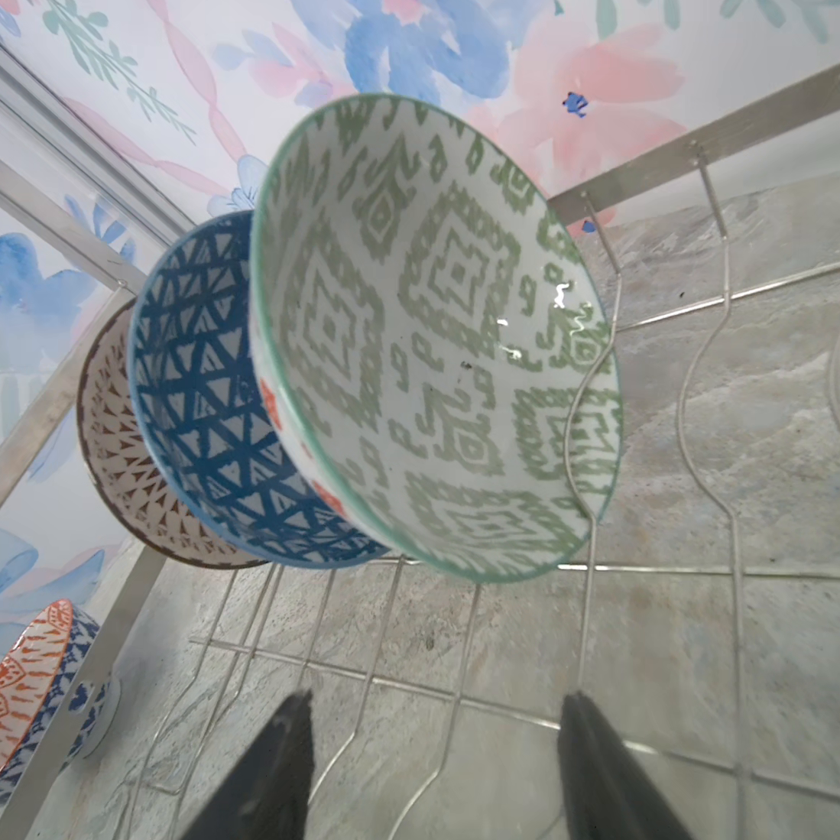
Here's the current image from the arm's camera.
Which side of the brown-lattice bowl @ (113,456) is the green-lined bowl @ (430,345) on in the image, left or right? right
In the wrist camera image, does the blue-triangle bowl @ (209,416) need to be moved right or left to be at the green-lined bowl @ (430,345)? right
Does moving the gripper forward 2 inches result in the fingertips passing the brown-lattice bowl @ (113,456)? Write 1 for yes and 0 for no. 0
